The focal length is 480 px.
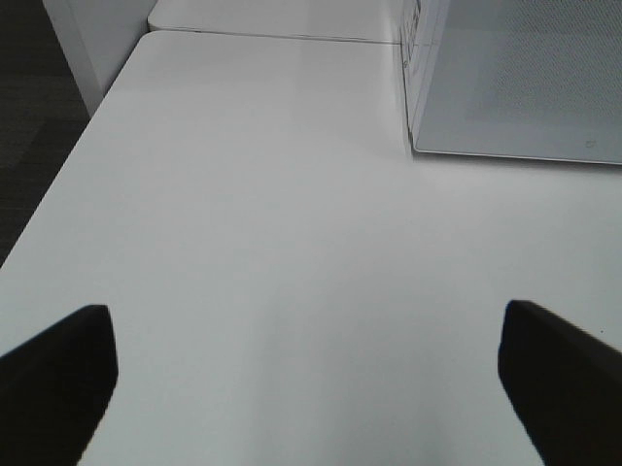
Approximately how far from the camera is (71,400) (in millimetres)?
100

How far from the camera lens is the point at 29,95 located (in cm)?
158.8

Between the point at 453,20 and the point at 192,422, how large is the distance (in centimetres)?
36.4

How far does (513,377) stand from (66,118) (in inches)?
64.61

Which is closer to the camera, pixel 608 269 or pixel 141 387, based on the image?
pixel 141 387

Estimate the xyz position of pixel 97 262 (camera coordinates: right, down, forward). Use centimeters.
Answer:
(-18.5, 4.4, 42.3)

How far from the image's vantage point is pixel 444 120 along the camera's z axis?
46.1 cm

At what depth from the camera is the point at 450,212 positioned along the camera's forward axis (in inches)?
18.19

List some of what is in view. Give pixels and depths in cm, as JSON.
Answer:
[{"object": "table", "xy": [254, 244], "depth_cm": 43.6}]

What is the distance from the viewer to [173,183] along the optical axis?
0.487 meters

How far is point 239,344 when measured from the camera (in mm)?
373

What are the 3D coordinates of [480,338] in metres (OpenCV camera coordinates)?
(0.134, 0.099, 0.379)

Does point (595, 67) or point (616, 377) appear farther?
point (595, 67)

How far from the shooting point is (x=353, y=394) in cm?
34.9

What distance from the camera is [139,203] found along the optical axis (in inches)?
18.44

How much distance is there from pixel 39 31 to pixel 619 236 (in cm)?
203.3

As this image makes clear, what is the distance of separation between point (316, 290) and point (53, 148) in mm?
1295

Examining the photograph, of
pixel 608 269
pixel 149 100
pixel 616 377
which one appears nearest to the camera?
pixel 616 377
